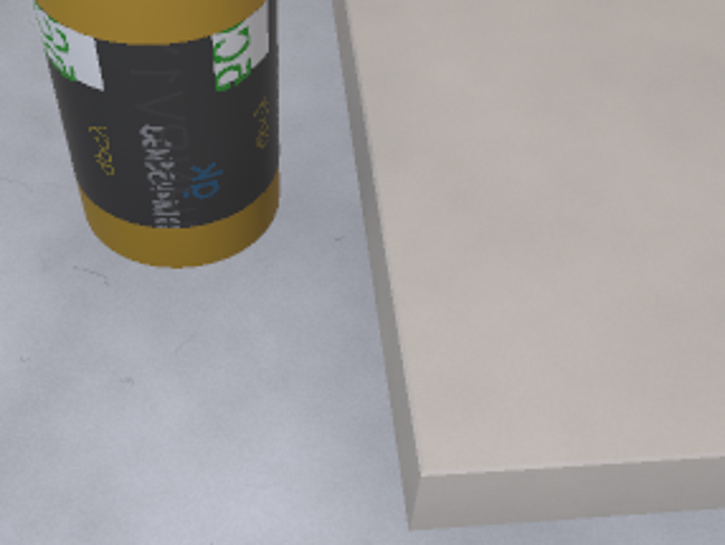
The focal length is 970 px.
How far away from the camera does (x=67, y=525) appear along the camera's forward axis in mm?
203

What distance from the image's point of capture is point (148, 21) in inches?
7.69

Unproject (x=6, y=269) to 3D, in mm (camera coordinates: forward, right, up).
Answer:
(247, -91, 0)

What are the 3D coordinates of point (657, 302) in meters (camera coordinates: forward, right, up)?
(0.219, 0.067, -0.007)

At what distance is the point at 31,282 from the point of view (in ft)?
0.805

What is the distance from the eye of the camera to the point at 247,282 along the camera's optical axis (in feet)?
0.818

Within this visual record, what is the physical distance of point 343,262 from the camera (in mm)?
256

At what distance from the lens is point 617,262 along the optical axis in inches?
8.91

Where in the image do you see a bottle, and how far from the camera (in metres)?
(160, 46), 0.200 metres

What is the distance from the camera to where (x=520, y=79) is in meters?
0.268

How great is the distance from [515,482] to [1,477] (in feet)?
0.365

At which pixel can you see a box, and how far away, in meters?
(645, 221), 0.236 meters

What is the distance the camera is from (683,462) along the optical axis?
0.638 feet
